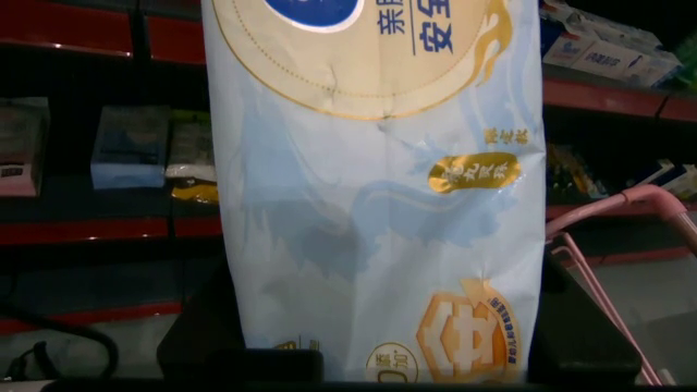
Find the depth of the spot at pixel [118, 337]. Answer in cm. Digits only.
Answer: 94.2
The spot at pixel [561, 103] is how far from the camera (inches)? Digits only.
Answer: 23.2
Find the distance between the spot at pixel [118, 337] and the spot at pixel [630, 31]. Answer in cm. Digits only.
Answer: 132.4
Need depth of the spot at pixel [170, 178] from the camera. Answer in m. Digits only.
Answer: 0.671
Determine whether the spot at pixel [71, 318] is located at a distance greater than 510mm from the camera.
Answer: Yep
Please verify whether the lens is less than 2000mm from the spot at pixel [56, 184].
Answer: Yep
